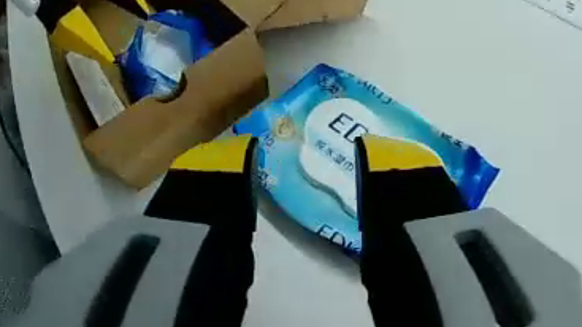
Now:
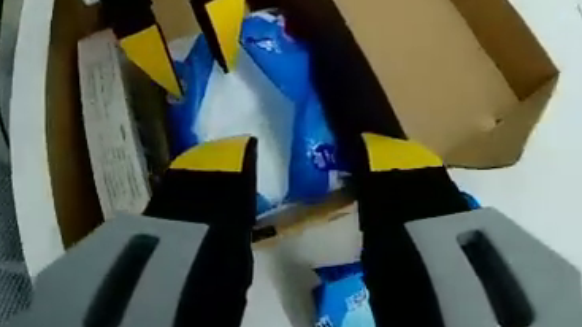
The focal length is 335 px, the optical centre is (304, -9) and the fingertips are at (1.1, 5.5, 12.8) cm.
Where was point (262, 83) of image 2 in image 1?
[177, 41]
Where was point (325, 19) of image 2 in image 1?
[205, 1]
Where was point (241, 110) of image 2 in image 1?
[168, 59]
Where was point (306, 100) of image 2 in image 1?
[200, 41]
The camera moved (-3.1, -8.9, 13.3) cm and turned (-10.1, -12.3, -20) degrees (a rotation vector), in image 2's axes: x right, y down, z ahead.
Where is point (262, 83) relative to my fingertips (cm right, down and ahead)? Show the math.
Match in image 1: (177, 41)
Lens distortion: small
Corrected for the turn = (177, 41) rotated by (10.1, 12.3, 20) degrees = (254, -50)
Disparity in y = -50 − 83 = -133 px
Pixels from centre = -50 − (-9) = -41 px
Depth = (focal length × move down − pixels from centre × move ahead) / disparity = (335 × (-8.9) − (-41) × 13.3) / (-133) = (-2981.5 − (-545.3)) / (-133) = -2436.2 / (-133) = 18.3 cm
Right of the camera ≈ -2.4 cm
Down from the camera ≈ 5.2 cm
From the fingertips = (right, down, depth) − fingertips = (-2.4, 5.2, 18.3) − (1.1, 5.5, 12.8) = (-3.5, -0.3, 5.5) cm
Between the fingers? no
